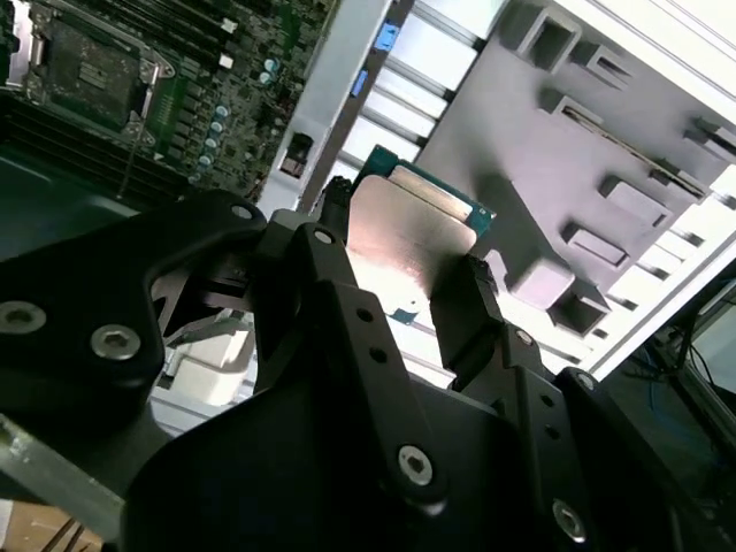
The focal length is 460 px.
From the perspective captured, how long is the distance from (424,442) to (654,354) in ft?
4.468

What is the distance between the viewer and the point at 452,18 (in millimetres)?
316

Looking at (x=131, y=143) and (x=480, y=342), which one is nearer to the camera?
(x=480, y=342)

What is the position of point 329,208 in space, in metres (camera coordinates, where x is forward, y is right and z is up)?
(0.130, -0.010, 0.019)

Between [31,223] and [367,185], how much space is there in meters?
0.292

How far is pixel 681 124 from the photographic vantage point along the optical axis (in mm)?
340

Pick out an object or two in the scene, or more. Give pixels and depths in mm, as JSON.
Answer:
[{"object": "black-framed motherboard socket", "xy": [92, 69], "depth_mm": 320}, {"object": "cpu", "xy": [403, 247], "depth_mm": 143}, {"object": "grey fixture", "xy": [575, 148], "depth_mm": 353}]

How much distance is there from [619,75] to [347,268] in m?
0.307

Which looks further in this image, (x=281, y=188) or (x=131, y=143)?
(x=131, y=143)

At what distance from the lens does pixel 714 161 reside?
0.353 meters

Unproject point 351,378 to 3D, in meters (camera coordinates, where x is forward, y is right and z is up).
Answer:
(0.071, -0.002, -0.016)

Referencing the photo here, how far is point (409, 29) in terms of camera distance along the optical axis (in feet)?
1.048

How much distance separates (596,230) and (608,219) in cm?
1.3

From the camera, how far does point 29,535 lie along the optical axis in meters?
0.885

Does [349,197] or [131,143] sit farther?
[131,143]

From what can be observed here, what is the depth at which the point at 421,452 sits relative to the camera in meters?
0.064

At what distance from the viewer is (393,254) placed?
0.470 ft

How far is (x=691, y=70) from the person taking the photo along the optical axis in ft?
1.068
